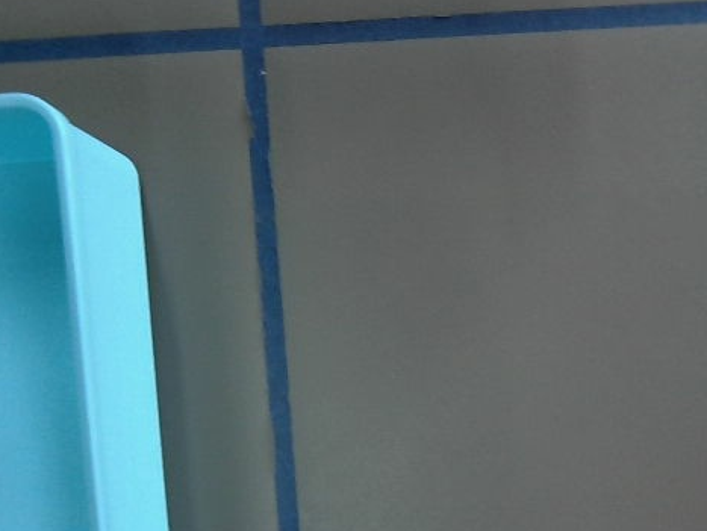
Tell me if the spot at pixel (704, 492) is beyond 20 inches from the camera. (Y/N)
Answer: N
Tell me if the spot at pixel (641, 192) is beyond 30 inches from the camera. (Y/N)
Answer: N
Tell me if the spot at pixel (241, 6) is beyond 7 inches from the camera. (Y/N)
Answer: Y
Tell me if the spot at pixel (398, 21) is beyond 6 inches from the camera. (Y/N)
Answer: Y
